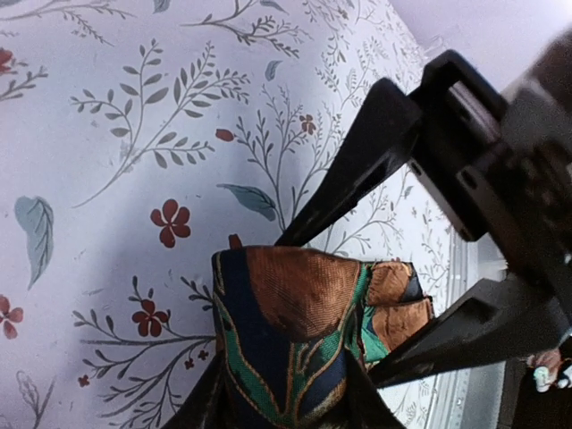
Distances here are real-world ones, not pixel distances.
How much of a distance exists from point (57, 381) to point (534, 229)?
0.517 ft

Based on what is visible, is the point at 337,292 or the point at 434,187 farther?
the point at 434,187

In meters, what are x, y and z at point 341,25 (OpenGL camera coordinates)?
(0.055, 0.176, -0.251)

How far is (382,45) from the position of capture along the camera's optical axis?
31.9 cm

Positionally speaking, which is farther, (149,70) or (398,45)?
(398,45)

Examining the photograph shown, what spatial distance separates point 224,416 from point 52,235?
0.074 metres

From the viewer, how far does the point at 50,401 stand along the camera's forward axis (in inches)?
2.45

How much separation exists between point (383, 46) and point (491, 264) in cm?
43.3

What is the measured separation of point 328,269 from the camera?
7.6cm

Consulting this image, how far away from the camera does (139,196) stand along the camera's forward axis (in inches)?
3.97

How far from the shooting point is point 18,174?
0.071 meters

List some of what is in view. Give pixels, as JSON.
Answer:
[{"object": "tie", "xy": [295, 322]}]

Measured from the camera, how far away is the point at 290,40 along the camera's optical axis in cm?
18.6

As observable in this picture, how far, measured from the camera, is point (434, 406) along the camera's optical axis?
0.231 m

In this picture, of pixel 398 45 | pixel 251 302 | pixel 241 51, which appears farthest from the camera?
pixel 398 45

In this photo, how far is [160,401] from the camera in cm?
8.7

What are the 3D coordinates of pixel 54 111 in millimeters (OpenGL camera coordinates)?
(-80, 35, -82)

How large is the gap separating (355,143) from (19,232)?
114 mm
